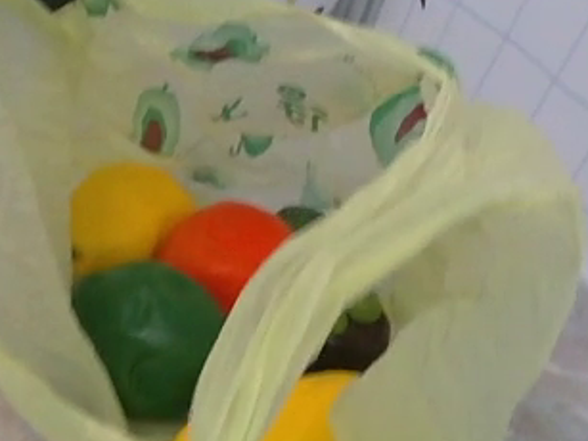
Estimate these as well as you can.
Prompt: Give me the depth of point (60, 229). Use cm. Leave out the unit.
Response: 28.9

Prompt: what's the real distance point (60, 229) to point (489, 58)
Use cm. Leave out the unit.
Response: 56.3

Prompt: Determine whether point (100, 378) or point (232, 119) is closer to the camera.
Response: point (100, 378)

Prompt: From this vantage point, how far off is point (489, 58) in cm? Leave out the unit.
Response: 75.0

